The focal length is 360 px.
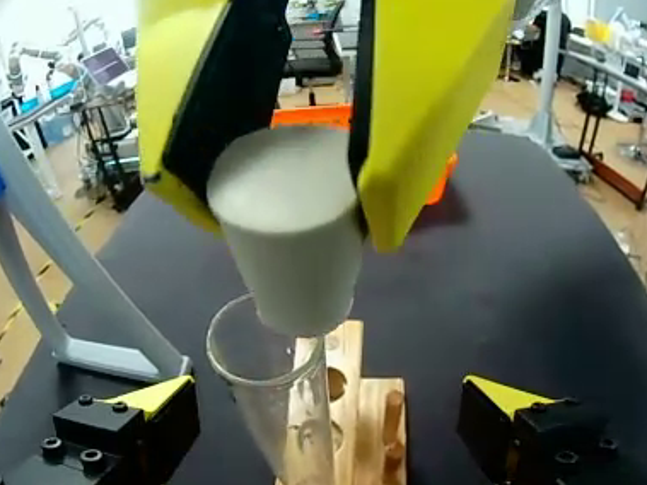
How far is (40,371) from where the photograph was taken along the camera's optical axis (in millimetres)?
280

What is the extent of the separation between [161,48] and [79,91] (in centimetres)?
291.9

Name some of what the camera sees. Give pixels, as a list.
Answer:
- clear test tube (277, 405)
- white tapered stopper (296, 258)

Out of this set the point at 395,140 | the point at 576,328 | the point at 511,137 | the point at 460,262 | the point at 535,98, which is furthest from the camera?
the point at 535,98

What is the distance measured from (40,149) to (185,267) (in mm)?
2821

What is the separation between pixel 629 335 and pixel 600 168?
7.667ft

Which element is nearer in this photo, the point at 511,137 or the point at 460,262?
the point at 460,262

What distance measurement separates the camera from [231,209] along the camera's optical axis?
0.068 meters

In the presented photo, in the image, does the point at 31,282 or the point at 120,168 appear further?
the point at 120,168

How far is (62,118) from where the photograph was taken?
3595mm

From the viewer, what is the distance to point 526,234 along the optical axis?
1.262 feet

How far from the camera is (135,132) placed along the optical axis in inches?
89.97

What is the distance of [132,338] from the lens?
23.4 centimetres

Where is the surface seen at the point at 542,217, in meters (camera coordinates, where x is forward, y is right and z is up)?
(0.408, 0.282, 0.033)

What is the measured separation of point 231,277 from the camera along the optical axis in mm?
375

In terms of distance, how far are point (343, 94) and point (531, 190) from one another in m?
2.887

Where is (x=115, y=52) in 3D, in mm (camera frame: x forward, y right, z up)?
(1771, -1305, 1201)

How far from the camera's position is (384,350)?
0.952ft
